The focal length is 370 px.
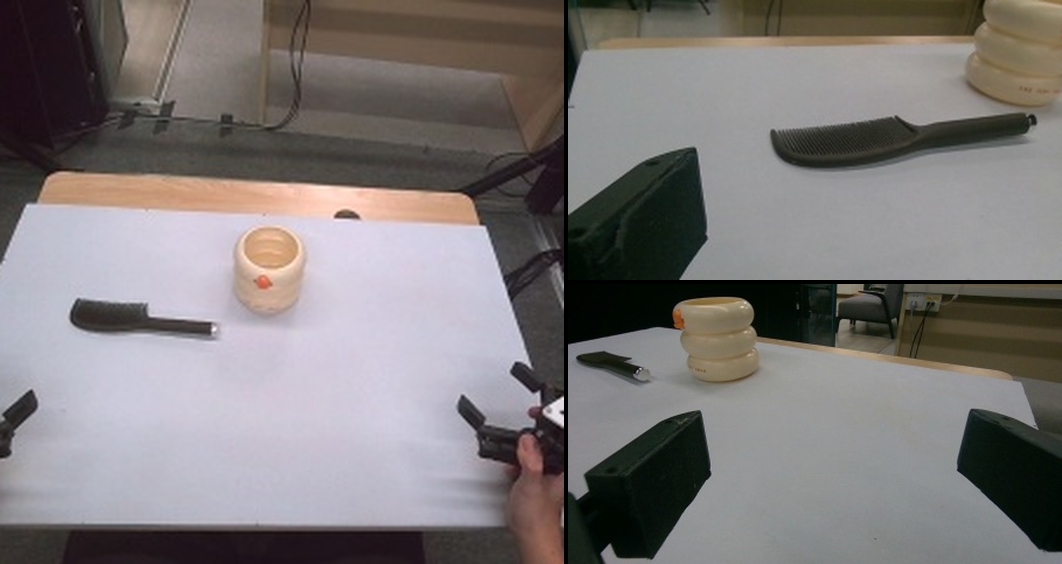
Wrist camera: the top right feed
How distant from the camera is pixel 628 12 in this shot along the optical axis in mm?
2972

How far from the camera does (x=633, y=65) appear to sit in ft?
1.17

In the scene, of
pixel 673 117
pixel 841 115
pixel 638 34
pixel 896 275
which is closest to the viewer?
pixel 896 275

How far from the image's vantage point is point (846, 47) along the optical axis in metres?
0.47

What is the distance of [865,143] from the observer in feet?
0.85

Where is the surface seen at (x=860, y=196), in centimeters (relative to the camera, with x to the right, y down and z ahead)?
(2.8, 3.4, 22.4)

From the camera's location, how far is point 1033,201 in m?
0.23

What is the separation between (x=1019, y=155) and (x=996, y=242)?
0.11 meters

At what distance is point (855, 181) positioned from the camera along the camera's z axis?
0.24 metres

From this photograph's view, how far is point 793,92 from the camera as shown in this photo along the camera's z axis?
0.34 meters

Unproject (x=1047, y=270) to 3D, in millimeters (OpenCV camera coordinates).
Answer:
(123, 69, 183)

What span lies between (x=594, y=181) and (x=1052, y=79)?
387mm

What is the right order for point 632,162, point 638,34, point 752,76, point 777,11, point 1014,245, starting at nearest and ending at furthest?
point 1014,245 < point 632,162 < point 752,76 < point 777,11 < point 638,34

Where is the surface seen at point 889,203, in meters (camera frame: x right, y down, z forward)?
(0.045, 0.038, 0.220)

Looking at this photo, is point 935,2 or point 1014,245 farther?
point 935,2

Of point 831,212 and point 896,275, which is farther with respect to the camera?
point 831,212

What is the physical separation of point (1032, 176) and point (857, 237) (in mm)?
152

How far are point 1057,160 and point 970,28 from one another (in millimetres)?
1870

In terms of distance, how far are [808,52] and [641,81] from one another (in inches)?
7.37

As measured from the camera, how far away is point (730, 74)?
361 mm

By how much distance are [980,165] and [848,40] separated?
1.125 ft

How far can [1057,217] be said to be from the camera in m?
0.22

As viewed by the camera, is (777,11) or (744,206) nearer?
(744,206)
